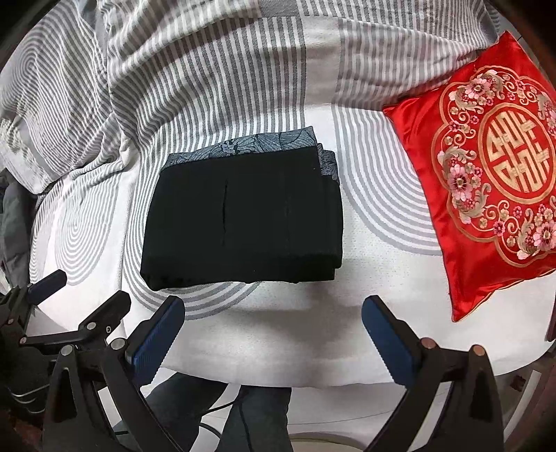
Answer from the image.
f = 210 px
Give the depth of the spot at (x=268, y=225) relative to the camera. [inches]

9.6 in

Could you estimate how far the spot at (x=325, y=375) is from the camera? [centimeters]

27.4 cm

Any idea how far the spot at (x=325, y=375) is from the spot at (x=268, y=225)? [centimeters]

24.5 cm

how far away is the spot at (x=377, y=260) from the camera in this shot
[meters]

0.284 m

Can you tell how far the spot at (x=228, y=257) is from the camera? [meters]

0.244 m

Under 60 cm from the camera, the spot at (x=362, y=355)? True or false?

True

